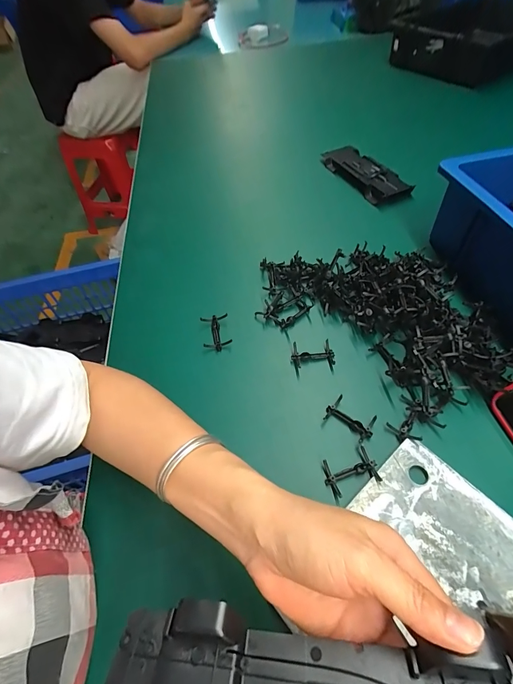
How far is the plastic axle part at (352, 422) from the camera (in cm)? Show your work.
Edges: (326, 407), (372, 429)
Actual size ≈ 5.4 cm
Apparent size = √((372 - 326)² + (429 - 407)²) = 51 px
Focal length ≈ 330 px
Distance = focal length · actual size / apparent size = 330 · 5.4 / 51 = 34.9 cm
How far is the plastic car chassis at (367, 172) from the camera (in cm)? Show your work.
Edges: (329, 151), (399, 199)
Actual size ≈ 15.9 cm
Apparent size = √((399 - 329)² + (199 - 151)²) = 85 px
Distance = focal length · actual size / apparent size = 330 · 15.9 / 85 = 61.7 cm
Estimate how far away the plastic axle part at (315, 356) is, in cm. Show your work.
Edges: (290, 357), (334, 353)
Actual size ≈ 5.3 cm
Apparent size = √((334 - 290)² + (357 - 353)²) = 44 px
Distance = focal length · actual size / apparent size = 330 · 5.3 / 44 = 39.8 cm
